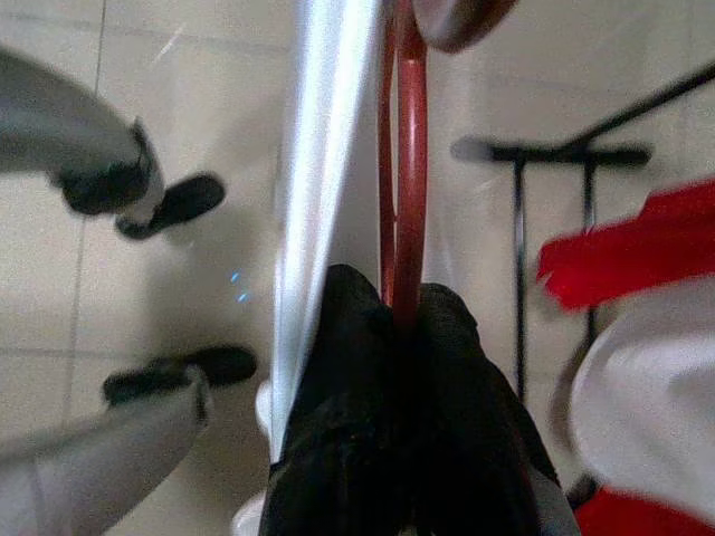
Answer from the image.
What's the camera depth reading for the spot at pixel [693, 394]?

48.6 centimetres.

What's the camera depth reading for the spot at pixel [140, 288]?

70.8 centimetres.

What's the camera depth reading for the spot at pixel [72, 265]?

70.4 centimetres.

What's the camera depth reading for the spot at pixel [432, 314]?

7.4 centimetres.

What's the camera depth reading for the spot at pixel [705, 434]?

45.0 centimetres.

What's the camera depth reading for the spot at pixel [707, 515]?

42.8 centimetres.

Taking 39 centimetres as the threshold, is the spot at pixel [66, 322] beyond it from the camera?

yes

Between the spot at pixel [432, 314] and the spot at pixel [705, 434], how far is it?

Best guess: 53.4 centimetres.

